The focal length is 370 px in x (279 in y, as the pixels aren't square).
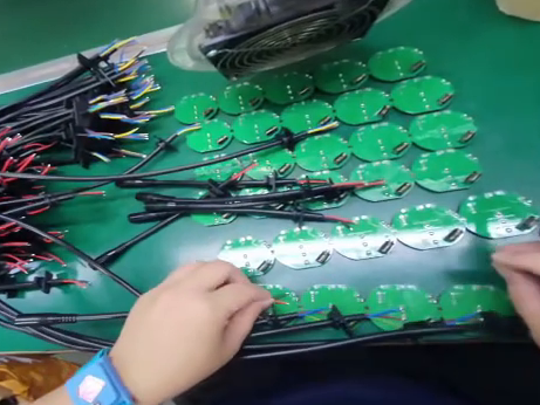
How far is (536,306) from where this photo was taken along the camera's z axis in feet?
0.745

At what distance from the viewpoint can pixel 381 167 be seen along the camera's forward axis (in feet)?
1.017

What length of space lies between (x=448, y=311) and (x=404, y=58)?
26.7 cm

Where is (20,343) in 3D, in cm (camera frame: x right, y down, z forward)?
(-33.8, 25.6, 43.7)

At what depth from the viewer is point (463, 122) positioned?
31.7 cm

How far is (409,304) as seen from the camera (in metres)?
0.270

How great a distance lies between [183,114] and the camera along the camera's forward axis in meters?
0.355

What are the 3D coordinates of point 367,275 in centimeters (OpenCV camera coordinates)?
(6.8, 7.1, 28.2)

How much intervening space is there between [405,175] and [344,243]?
8.3cm

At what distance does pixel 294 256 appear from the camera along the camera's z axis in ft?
0.959

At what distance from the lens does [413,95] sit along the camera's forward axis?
0.331 m

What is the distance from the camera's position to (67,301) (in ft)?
1.050

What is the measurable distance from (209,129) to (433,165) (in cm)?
19.0

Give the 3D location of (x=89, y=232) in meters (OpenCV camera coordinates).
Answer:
(-0.176, 0.039, 0.333)

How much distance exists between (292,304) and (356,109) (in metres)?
0.218

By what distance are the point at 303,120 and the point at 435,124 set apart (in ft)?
0.333

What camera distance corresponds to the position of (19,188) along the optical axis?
0.318m

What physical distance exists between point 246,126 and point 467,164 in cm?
17.7
